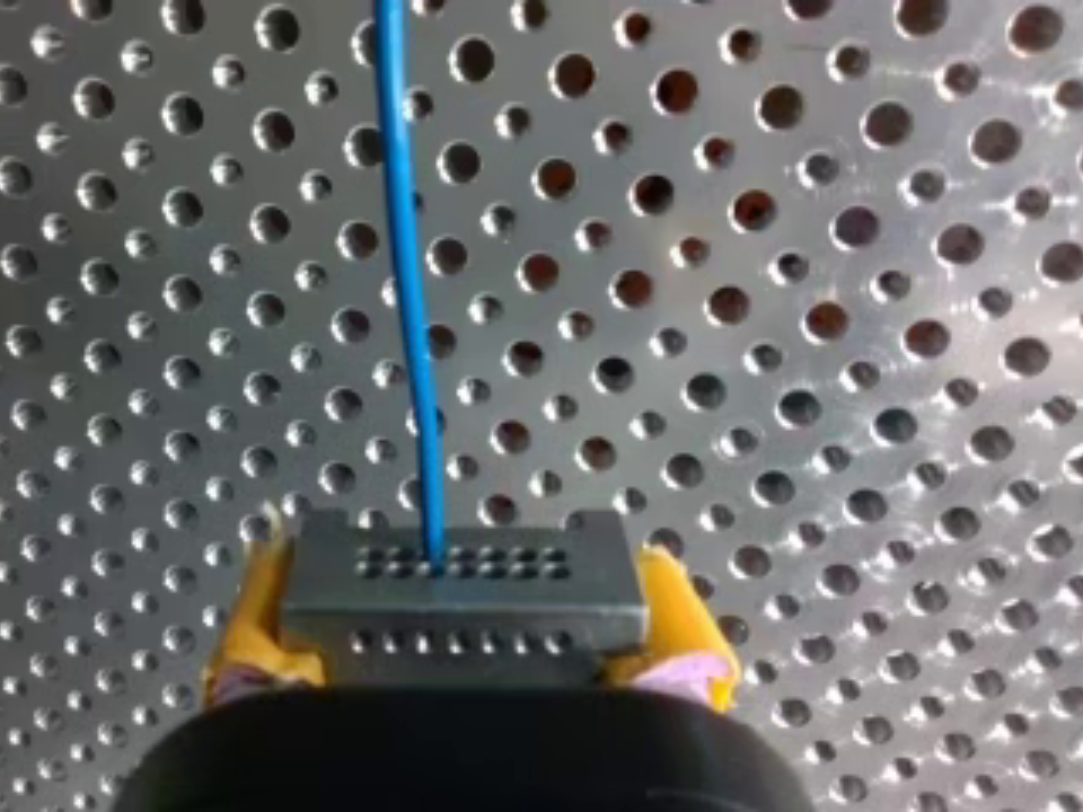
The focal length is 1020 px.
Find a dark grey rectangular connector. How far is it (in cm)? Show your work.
Pixel: (516, 617)
Edge pixels: (285, 598), (641, 598)
Span in the image = 641 - 285 = 356 px
Actual span ≈ 3.9 cm
Distance = focal length * actual span / span in the image = 1020 * 3.9 / 356 = 11.2 cm
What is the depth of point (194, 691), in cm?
28.9
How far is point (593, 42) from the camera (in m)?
0.197
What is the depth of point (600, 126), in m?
0.204
